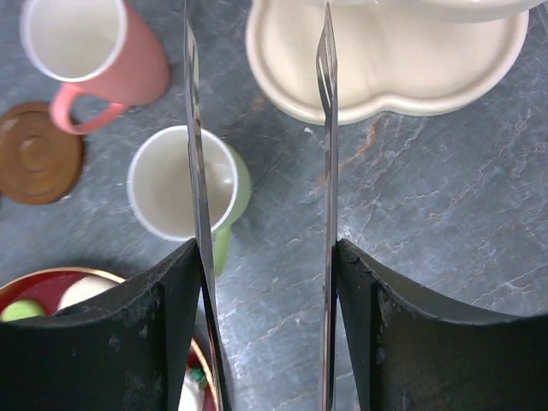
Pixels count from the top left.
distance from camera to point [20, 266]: 14.3 in
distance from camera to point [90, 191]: 14.0 in
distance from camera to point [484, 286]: 12.2 in
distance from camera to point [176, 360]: 4.2 in
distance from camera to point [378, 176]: 12.6 in
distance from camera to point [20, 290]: 13.8 in
